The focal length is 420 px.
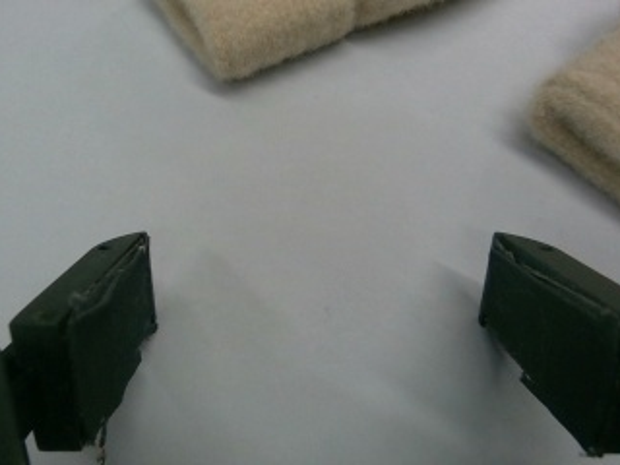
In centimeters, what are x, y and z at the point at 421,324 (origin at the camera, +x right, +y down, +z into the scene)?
(2.7, 2.2, 10.4)

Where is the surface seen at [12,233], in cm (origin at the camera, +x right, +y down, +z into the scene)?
(-8.2, 0.0, 11.0)

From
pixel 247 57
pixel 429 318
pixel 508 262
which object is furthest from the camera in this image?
pixel 247 57

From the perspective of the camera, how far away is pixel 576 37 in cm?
15.6

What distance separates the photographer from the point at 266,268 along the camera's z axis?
0.357 ft

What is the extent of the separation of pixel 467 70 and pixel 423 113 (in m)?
0.027

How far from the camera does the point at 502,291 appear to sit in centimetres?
8.4

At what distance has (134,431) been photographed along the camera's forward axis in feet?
0.296

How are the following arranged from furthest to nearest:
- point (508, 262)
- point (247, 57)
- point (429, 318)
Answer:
point (247, 57)
point (429, 318)
point (508, 262)

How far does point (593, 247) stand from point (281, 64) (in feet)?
0.352

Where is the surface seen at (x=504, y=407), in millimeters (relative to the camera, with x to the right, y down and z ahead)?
(43, 39, 96)

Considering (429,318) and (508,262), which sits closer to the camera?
(508,262)

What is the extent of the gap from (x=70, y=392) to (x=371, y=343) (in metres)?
0.065

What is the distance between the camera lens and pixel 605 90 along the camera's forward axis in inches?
4.41

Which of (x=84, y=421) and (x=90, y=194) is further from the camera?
(x=90, y=194)

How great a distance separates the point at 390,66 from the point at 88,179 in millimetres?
104

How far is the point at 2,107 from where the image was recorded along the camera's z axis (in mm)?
131

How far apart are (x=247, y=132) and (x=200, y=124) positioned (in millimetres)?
15

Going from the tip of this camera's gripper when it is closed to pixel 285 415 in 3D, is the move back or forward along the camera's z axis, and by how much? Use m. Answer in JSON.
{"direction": "back", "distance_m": 0.019}

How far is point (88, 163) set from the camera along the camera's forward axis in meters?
0.122

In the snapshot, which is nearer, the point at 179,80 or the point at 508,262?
the point at 508,262

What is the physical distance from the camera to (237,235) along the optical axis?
113 mm

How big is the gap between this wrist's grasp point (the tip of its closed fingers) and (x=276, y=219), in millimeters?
15

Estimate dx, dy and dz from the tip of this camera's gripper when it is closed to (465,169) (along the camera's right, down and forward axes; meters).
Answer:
(0.044, -0.025, 0.013)

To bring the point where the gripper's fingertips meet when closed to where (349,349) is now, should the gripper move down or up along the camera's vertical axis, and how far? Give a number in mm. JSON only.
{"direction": "down", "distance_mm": 21}

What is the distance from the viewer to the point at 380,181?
0.403 feet

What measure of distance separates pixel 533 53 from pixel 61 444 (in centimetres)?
17.5
